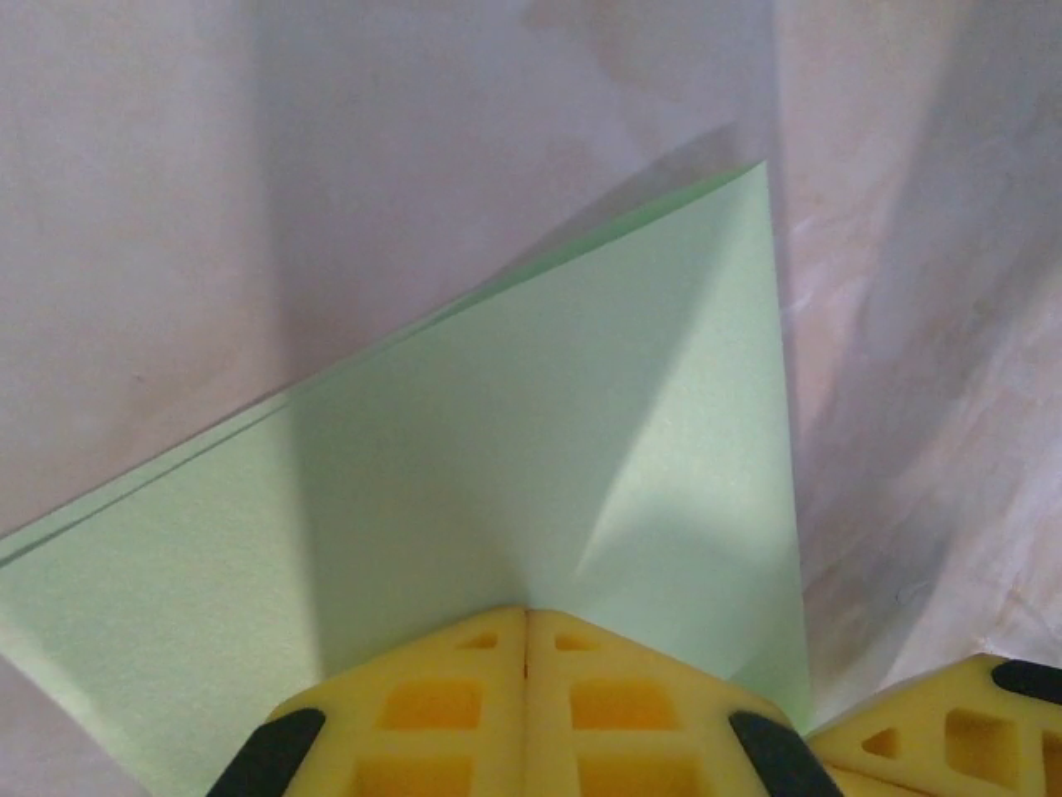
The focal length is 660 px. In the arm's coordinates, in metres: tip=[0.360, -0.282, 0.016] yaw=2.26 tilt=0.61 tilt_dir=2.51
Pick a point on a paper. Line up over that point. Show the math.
Paper: at (569, 444)
Going straight down, the gripper lands at: (521, 637)
Offset right in the picture ≈ 0.007 m
Offset up in the picture ≈ 0.028 m
Picture right, in the arm's axes = (cos(yaw), sin(yaw)) = (cos(2.26), sin(2.26)) = (-0.636, 0.772)
Picture up, in the arm's axes = (-sin(yaw), cos(yaw)) = (-0.772, -0.636)
Move = offset right · picture right + offset up · picture up = 0.007 · (-0.636, 0.772) + 0.028 · (-0.772, -0.636) = (-0.026, -0.012) m
Target = tip + move = (0.360, -0.282) + (-0.026, -0.012) = (0.334, -0.294) m
Distance to move = √((-0.026)² + (-0.012)²) = 0.029 m
Lined up before moving (within 0.02 m)? 0.029 ≥ 0.02, so no
